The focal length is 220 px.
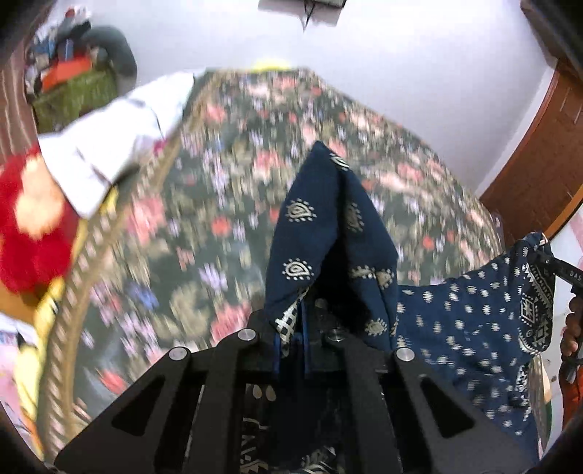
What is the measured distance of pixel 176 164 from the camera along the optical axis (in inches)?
11.00

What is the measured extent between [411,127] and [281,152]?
1.400m

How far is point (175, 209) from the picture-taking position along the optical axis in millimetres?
222

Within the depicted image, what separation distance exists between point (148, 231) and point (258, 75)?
49.0 centimetres

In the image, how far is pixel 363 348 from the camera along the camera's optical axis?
7.0cm

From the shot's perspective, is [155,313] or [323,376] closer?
[323,376]

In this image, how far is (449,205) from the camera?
336 mm

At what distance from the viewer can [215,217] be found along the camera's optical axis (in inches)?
9.65

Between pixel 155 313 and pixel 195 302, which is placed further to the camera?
pixel 195 302

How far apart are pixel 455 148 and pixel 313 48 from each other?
1.356 m

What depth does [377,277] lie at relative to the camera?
9.6cm

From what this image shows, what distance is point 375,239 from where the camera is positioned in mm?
94

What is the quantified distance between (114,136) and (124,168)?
86 millimetres

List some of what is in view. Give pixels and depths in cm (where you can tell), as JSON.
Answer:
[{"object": "floral bedspread", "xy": [225, 204], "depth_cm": 25.8}, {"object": "navy garment", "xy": [455, 328]}]

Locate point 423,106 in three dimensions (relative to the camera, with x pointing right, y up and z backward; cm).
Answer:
(89.2, 87.0, -113.3)

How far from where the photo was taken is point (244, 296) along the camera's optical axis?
21.8 centimetres

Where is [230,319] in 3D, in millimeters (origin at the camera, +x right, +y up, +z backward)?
(-59, -81, -199)

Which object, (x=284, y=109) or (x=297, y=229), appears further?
(x=284, y=109)
